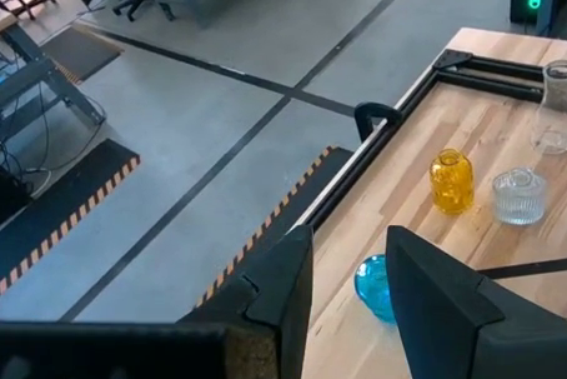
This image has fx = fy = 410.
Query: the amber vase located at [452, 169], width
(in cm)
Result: It's about 5.7 cm across.
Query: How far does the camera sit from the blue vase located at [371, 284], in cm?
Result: The blue vase located at [371, 284] sits about 48.8 cm away.
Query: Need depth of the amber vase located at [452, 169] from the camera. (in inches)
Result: About 22.3 in from the camera.
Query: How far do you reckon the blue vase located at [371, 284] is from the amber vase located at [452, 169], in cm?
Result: Best guess: 20.2 cm.
